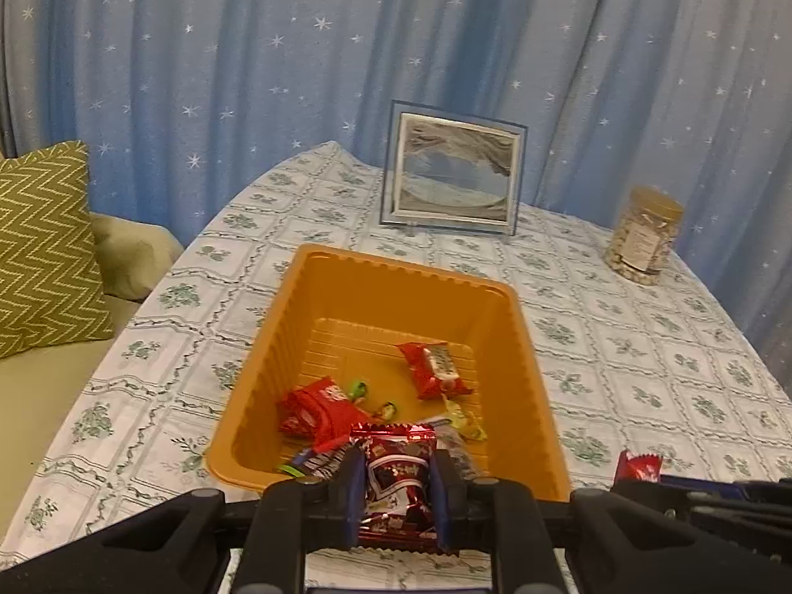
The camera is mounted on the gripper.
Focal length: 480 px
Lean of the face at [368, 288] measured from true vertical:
16°
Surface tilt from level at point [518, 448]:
75°
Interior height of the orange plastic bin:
6 cm
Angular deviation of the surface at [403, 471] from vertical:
74°
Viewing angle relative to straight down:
58°
